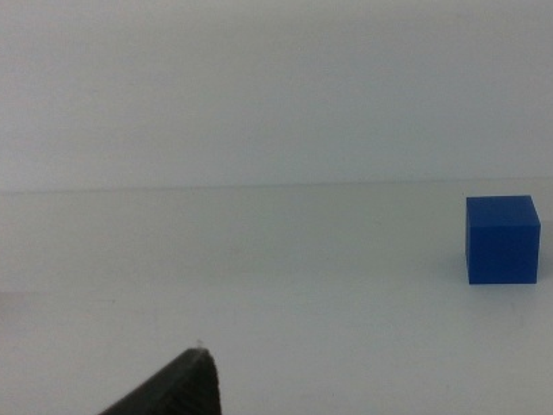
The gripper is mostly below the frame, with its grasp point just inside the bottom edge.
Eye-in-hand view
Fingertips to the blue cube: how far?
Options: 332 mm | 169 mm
332 mm
